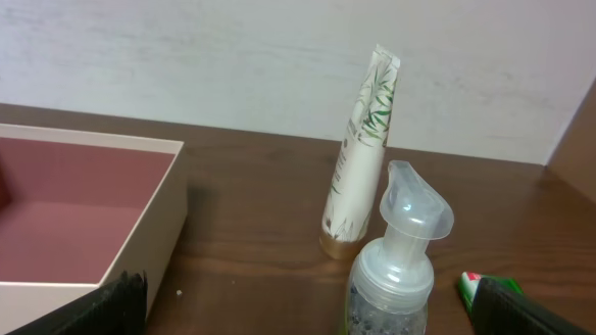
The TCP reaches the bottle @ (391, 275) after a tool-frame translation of 41 millimeters to the right, 41 millimeters down and 60 millimeters forward.
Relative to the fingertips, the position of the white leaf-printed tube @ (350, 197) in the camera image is higher.
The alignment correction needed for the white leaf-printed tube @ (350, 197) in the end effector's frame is 39 millimeters to the right and 73 millimeters down.
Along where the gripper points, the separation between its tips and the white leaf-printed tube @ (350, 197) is 208 millimeters.
